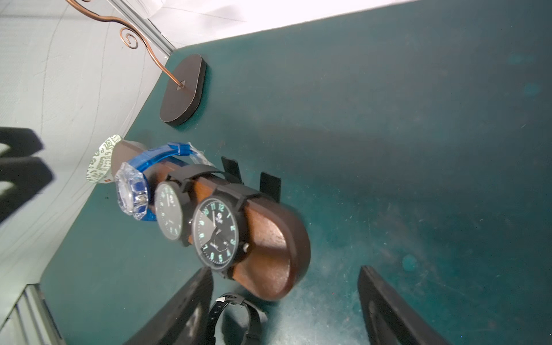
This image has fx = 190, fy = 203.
how far forward along the gripper's axis is the black analog watch seen at column 219, row 222 relative to the finger tips
Reply in plain English.
Answer:
About 23 millimetres.
In the end effector's frame, what displacement reaches the brown wooden stand seen at column 274, row 265? Reply in plain English.
Answer:
Travel 4 millimetres left, 1 millimetre up and 6 millimetres forward.
Must the end effector translate rightward to align with the black analog watch seen at column 219, row 222?
Answer:
no
Could you tell me how far to the left or right the chunky black watch seen at column 228, row 298 is from the fingers? Reply in plain English.
Answer:
68 millimetres left.
Looking through the wrist camera, do I go up or down to face the black analog watch seen at column 219, row 222 head-on? Reply in plain English.
Answer:
In the picture, up.
